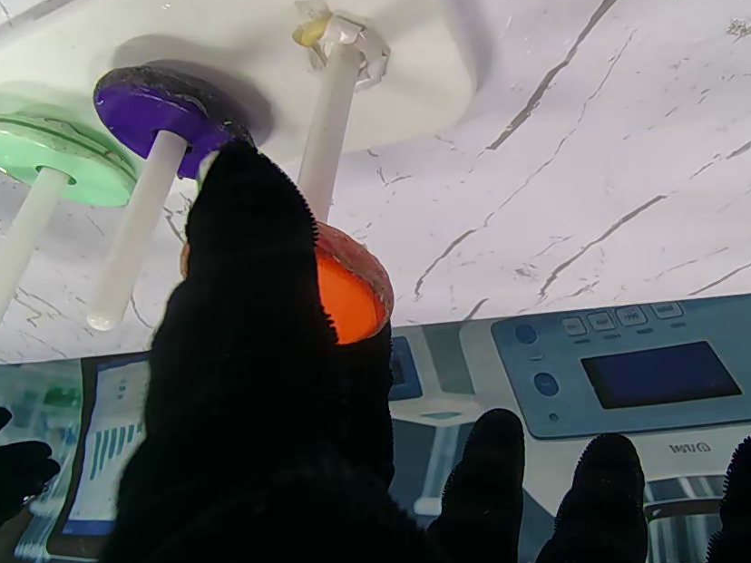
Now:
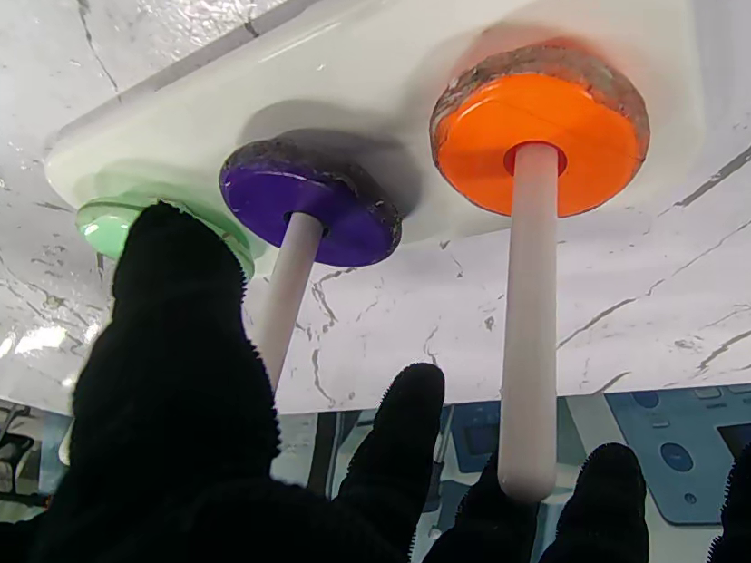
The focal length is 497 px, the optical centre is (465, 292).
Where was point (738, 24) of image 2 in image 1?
[495, 12]
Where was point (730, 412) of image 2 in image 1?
[592, 346]
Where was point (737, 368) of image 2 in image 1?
[569, 295]
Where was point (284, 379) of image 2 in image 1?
hidden
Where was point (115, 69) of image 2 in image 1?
out of view
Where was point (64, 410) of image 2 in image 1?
out of view
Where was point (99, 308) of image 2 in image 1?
out of view
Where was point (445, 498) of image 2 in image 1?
hidden
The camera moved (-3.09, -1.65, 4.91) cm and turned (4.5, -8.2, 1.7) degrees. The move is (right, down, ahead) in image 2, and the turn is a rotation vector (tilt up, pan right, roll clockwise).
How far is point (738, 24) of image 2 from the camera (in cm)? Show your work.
In image 1: (495, 12)
Lens distortion: small
Corrected for the turn = (495, 12) rotated by (-4.5, 8.2, -1.7) degrees = (557, 55)
Shift in x = 557 − 738 = -181 px
Pixels from centre = 557 − 465 = 92 px
Depth = (focal length × move right − pixels from centre × move ahead) ÷ shift = (497 × (-3.09) − 92 × 4.91) ÷ (-181) = (-1535.73 − 451.72) ÷ (-181) = -1987.45 ÷ (-181) = 11.0 cm
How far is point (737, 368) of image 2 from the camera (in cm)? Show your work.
In image 1: (569, 295)
Lens distortion: small
Corrected for the turn = (569, 295) rotated by (-4.5, 8.2, -1.7) degrees = (647, 331)
Shift in x = 647 − 737 = -90 px
Pixels from centre = 647 − 465 = 182 px
Depth = (focal length × move right − pixels from centre × move ahead) ÷ shift = (497 × (-3.09) − 182 × 4.91) ÷ (-90) = (-1535.73 − 893.62) ÷ (-90) = -2429.35 ÷ (-90) = 27.0 cm
